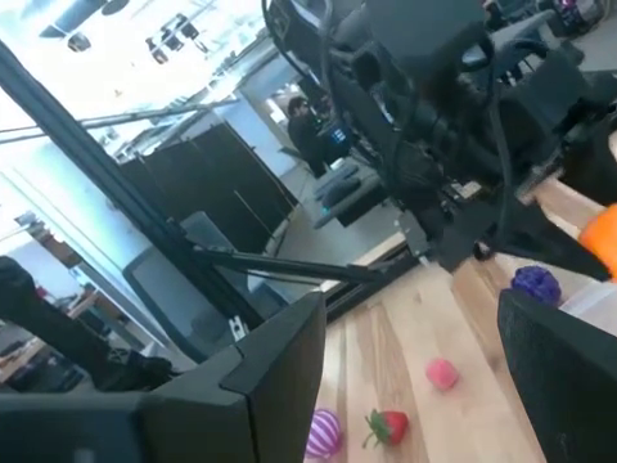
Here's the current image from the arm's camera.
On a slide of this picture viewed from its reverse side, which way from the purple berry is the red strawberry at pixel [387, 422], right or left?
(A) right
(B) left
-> (A)
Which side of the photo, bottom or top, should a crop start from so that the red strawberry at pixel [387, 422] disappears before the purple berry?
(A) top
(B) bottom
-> (B)
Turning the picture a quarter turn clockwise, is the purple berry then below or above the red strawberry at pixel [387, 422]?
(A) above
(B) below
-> (B)
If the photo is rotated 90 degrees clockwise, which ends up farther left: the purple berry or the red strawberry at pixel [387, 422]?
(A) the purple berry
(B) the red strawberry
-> (B)
